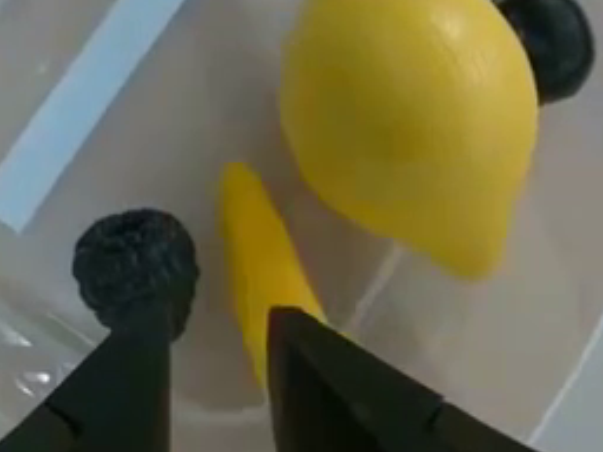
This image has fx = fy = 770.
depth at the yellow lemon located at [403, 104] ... 13.1 cm
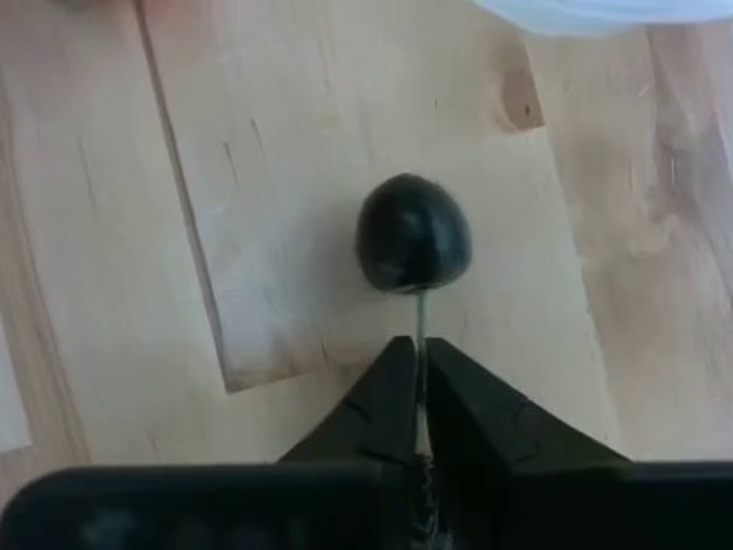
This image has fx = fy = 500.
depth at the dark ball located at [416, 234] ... 10.2 cm
